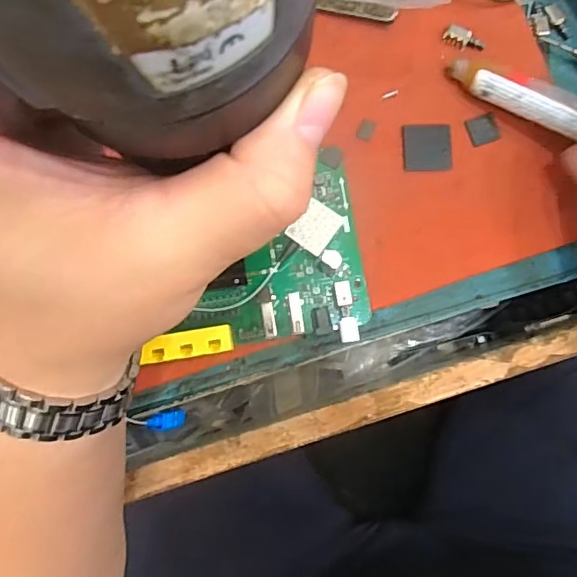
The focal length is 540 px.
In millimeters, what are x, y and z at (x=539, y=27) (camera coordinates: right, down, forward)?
(140, -145, 299)

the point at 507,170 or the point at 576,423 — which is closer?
the point at 507,170

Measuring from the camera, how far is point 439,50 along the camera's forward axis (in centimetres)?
29.0

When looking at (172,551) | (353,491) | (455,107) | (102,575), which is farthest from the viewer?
(353,491)

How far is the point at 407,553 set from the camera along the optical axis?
43.7 centimetres

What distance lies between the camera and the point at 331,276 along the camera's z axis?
273mm

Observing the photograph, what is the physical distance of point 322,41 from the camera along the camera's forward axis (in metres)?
0.29

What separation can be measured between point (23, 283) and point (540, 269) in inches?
9.70

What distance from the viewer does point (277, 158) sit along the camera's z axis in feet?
0.40

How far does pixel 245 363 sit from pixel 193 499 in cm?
22.5

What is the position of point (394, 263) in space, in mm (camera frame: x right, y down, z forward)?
(54, -13, 277)

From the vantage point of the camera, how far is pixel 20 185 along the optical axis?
12.1 centimetres

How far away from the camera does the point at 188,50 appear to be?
8.6cm

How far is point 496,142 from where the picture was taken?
283 millimetres

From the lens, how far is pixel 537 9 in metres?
0.30

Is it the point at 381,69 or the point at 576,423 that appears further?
the point at 576,423

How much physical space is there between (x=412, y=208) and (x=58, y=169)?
0.648 ft

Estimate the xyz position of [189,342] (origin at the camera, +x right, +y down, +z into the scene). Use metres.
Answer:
(-0.047, 0.026, 0.259)

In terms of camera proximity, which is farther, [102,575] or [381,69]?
[381,69]

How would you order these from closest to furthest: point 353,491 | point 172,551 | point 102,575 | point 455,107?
point 102,575
point 455,107
point 172,551
point 353,491

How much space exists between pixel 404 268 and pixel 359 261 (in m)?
0.02

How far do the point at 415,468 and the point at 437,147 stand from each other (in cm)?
38.2

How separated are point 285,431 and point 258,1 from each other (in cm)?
25.2
